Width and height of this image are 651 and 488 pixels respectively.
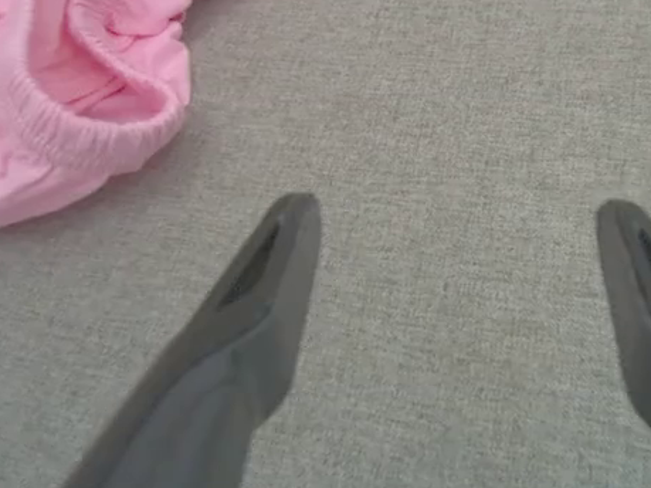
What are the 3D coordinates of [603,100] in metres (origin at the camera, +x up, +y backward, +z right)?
(0.041, -0.193, 0.081)

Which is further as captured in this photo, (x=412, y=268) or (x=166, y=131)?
(x=166, y=131)

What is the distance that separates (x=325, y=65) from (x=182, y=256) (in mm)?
77

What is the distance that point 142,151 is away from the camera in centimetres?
21.2

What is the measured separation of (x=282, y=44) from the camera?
0.800 feet

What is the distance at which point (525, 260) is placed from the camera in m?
0.177

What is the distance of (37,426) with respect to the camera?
0.201 m

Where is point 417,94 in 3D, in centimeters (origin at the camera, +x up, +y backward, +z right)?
(4.6, -21.4, 2.9)

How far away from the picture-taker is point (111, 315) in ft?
0.687

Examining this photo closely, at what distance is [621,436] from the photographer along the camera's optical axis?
152mm

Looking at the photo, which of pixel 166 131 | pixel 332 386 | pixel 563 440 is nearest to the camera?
pixel 563 440

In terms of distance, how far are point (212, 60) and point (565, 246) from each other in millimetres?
141

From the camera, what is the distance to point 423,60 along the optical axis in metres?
0.221

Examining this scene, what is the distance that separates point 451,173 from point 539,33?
6.0 cm

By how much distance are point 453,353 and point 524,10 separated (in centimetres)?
11.8

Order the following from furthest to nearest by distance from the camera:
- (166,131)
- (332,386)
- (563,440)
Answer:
1. (166,131)
2. (332,386)
3. (563,440)

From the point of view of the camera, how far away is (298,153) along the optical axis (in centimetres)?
21.6

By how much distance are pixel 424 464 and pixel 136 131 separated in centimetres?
11.8

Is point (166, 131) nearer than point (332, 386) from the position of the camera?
No

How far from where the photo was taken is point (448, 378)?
0.557 ft

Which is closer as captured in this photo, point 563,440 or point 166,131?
point 563,440

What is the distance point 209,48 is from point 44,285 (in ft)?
0.312

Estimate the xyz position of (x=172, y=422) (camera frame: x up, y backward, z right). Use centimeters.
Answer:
(-1.7, -7.6, -1.5)
